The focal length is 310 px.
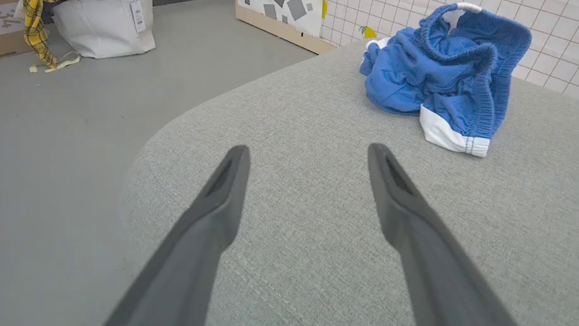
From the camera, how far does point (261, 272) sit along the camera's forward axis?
8.36 inches

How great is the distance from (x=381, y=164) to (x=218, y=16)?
176.0 centimetres

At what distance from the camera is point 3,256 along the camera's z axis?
2.013 ft

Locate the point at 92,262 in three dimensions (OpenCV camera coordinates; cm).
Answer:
(-37.8, 19.0, 61.2)

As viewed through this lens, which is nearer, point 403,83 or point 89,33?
point 403,83

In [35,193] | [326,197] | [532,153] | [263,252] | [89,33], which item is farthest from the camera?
[89,33]

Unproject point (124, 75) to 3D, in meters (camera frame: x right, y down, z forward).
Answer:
(-0.610, -0.326, 1.123)

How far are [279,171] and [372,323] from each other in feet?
0.438

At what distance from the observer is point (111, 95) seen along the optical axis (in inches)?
40.09

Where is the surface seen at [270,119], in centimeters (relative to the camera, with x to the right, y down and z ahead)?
(-2.0, -4.7, 33.0)

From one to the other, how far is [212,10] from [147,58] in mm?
663

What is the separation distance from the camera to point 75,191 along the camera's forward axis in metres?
0.729

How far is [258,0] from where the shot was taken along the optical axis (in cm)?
137.8

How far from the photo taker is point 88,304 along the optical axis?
560 millimetres

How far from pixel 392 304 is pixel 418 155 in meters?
0.142

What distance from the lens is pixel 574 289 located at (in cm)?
20.0

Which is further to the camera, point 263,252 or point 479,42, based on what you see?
point 479,42

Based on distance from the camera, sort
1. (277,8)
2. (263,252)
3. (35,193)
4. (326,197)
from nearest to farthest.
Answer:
(263,252) → (326,197) → (35,193) → (277,8)

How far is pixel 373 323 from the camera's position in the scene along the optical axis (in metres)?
0.192

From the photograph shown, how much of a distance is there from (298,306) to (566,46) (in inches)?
38.32

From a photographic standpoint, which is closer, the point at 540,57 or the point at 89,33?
the point at 540,57

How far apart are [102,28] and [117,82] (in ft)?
0.729

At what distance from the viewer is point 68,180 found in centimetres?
75.4
